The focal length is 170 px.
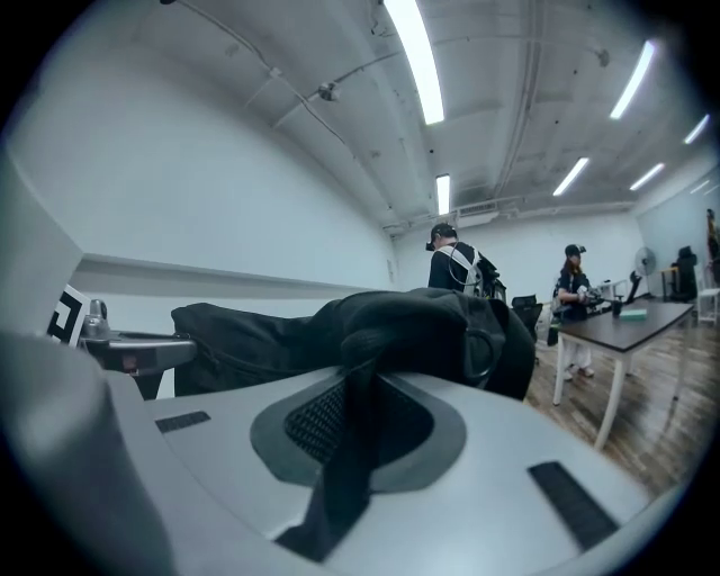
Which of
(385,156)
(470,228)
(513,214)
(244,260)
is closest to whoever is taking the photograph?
(244,260)

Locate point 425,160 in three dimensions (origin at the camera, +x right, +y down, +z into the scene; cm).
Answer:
(94.4, -188.0, 212.6)

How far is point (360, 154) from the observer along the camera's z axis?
2.000 m

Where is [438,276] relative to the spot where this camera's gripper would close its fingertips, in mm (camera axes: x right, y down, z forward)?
(470, -109, 885)

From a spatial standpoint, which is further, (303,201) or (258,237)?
(303,201)

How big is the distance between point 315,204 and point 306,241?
0.511 m

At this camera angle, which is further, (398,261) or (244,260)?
(398,261)

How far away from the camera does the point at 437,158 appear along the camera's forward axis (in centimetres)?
214.5

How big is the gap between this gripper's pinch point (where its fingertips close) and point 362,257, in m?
2.499

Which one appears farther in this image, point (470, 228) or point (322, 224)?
point (470, 228)

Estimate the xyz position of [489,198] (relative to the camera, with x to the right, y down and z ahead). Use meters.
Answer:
(2.860, -1.956, 3.048)

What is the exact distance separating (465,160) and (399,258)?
2552mm

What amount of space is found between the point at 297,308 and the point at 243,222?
2.804 ft

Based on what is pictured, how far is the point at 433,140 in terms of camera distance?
1.823 metres

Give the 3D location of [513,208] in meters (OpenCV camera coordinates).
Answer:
(3.134, -1.597, 2.658)

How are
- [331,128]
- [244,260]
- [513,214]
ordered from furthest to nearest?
[513,214] → [331,128] → [244,260]

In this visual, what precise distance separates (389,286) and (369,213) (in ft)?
4.961

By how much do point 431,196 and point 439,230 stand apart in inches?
90.80

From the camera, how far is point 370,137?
174.9 cm

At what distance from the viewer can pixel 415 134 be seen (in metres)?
1.669

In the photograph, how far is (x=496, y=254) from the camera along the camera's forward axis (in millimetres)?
3182

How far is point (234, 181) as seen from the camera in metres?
0.914

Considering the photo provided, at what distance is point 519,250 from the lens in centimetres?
293.3

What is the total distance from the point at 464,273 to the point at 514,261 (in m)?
3.454

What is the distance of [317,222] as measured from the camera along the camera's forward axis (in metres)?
1.726

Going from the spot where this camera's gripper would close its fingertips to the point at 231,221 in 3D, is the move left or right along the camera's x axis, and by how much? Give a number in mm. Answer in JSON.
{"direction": "left", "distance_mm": 849}
